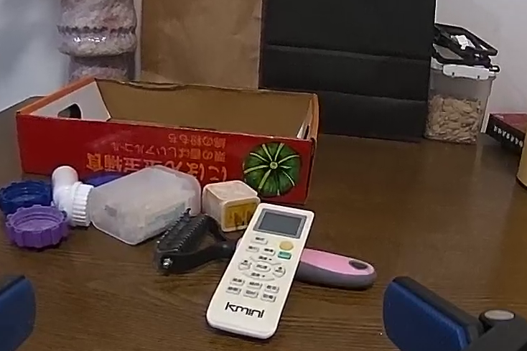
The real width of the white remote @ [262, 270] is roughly 0.048 metres.
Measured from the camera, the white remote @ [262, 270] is 0.369 metres away.
